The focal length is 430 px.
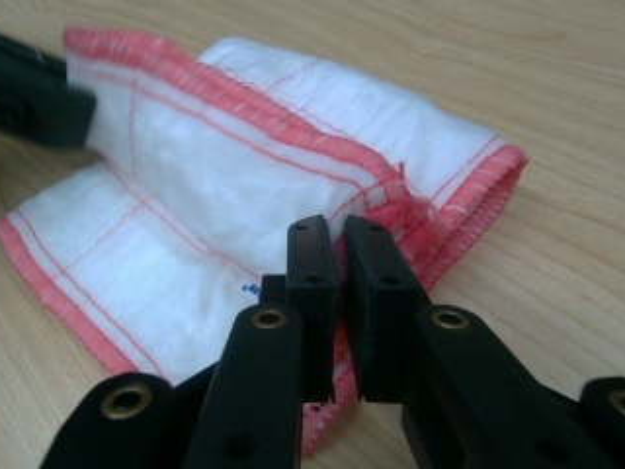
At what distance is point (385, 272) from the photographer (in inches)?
3.06

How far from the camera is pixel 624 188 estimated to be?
0.153 meters

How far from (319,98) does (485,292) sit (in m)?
0.086

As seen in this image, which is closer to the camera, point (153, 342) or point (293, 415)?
point (293, 415)

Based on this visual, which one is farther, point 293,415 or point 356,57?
point 356,57

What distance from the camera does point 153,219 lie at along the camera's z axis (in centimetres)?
14.0

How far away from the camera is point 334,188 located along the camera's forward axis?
0.097 meters

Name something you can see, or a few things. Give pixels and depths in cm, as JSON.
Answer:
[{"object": "cloth", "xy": [221, 165], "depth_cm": 11.7}, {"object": "bench", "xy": [584, 118], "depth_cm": 17.5}]

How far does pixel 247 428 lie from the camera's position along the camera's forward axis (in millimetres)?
50

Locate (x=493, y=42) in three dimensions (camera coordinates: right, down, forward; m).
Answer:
(0.088, -0.094, 0.210)

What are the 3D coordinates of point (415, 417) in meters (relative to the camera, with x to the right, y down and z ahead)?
(0.018, 0.032, 0.074)

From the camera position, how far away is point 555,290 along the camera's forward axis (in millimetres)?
134

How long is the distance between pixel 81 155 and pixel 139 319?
113 mm

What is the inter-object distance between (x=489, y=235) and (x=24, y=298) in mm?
167

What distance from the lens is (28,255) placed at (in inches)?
5.90

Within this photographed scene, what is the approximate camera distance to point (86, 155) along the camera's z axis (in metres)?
0.191

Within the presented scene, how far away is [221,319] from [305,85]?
0.309 feet

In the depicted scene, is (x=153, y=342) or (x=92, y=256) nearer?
(x=153, y=342)
